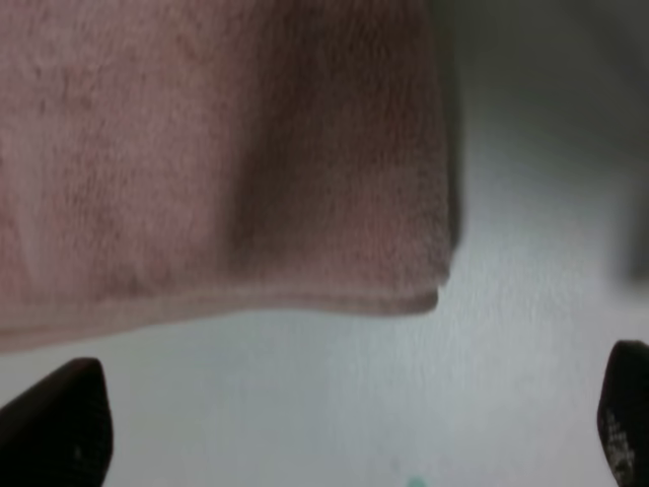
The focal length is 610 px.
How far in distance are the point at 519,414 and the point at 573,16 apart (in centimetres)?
9.4

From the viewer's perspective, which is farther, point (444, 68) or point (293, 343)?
point (293, 343)

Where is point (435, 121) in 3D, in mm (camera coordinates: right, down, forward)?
(25, -27, 140)

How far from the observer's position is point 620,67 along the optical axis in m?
0.125

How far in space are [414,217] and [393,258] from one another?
0.035 ft

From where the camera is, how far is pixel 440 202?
0.143 m

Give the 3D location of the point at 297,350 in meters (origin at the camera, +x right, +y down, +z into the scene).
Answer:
(-0.007, 0.031, 0.173)

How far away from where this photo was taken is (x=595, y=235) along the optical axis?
0.445 feet

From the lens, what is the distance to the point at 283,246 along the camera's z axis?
158 mm

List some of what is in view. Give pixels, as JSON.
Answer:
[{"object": "towel", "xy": [204, 305]}]

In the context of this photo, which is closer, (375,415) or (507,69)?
(507,69)

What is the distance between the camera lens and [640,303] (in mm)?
137

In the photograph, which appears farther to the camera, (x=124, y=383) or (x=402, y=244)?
(x=124, y=383)

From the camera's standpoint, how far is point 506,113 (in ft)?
0.444

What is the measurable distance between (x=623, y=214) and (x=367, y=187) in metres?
0.056

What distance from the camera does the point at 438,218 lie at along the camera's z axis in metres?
0.145

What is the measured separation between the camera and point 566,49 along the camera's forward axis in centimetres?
12.8
